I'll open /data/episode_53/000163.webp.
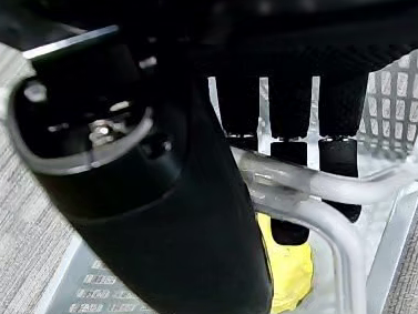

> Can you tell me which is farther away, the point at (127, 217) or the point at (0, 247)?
the point at (0, 247)
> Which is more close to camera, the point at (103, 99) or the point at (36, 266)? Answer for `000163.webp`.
the point at (103, 99)
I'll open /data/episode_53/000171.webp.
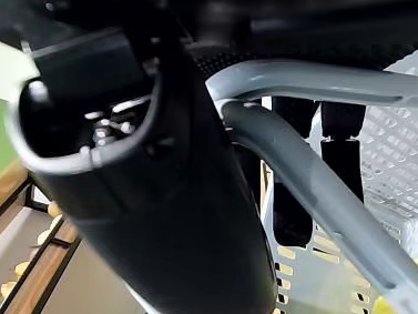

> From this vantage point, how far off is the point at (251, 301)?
about 8.6 cm
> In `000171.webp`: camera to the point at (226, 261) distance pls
about 7.4 cm
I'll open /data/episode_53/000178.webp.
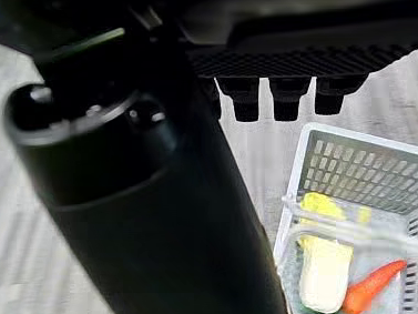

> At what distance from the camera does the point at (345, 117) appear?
about 83.9 cm
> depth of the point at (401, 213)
about 58.8 cm
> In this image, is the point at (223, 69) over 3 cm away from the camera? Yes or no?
yes
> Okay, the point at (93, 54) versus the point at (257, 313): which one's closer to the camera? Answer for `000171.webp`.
the point at (93, 54)
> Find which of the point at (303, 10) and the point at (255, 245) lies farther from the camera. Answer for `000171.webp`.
the point at (255, 245)
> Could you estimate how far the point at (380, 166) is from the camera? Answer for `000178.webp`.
about 49.5 cm
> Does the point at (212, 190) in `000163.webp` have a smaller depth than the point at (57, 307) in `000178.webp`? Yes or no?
yes
